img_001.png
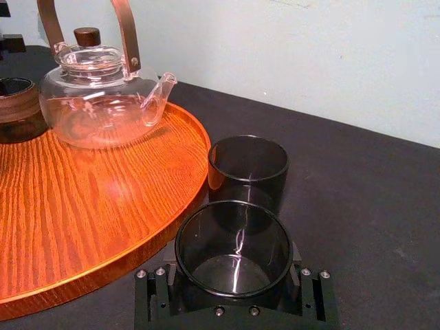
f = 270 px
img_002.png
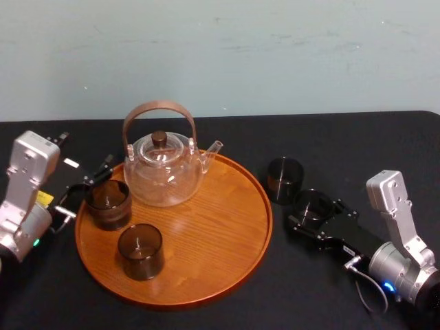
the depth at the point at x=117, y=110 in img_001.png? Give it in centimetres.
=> 30.5
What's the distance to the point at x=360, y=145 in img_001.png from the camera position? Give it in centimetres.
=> 35.4
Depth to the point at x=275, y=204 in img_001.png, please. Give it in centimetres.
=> 23.4
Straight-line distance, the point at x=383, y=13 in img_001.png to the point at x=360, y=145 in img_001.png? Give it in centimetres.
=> 15.8
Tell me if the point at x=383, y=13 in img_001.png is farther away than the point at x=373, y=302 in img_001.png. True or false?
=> true
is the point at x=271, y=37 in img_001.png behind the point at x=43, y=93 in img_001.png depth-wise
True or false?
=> true
